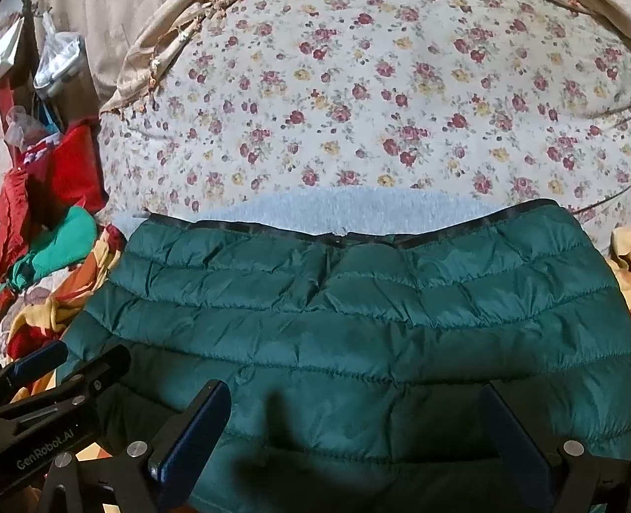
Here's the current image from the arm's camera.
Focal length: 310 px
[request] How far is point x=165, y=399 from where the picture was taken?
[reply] 157 millimetres.
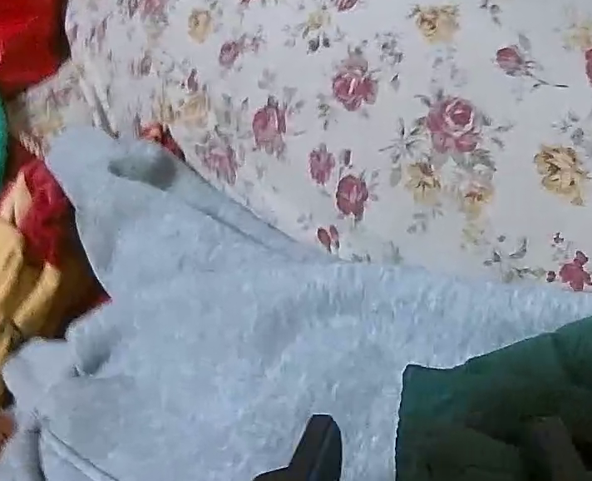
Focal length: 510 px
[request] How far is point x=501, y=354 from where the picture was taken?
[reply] 160 millimetres.
